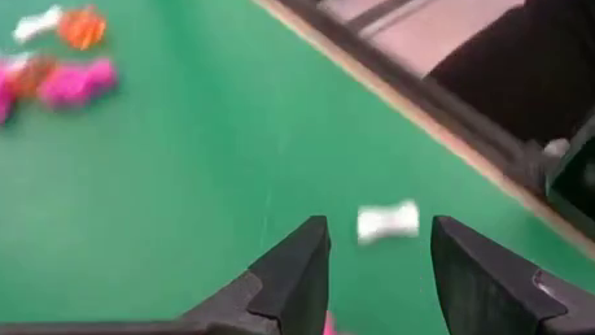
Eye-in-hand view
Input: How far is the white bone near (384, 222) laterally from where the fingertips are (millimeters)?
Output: 8mm right
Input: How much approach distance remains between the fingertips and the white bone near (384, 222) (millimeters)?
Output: 62mm
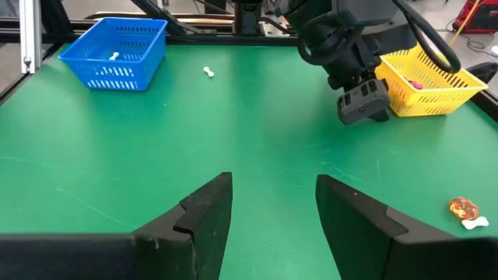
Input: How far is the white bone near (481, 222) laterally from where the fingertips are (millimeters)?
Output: 218mm right
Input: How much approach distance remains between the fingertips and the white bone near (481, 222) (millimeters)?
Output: 110mm
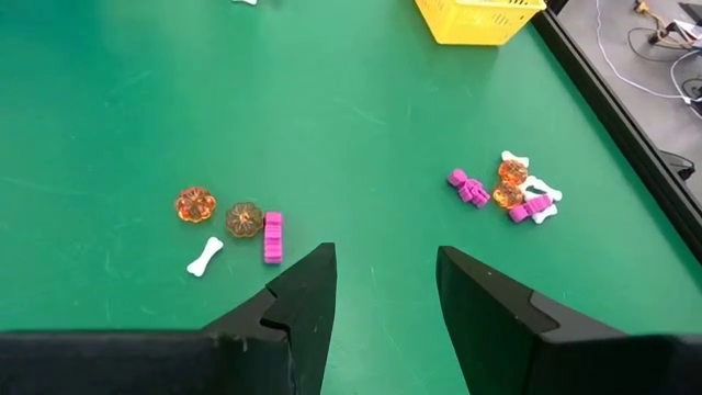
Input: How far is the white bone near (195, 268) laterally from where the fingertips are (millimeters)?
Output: 107mm left
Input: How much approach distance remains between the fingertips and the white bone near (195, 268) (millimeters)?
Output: 88mm
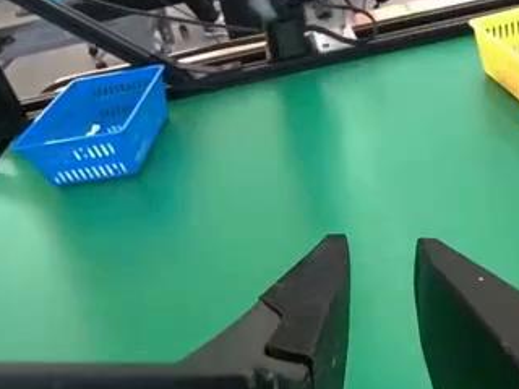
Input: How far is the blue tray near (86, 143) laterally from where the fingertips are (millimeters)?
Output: 239mm left
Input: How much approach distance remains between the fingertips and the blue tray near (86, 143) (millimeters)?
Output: 360mm
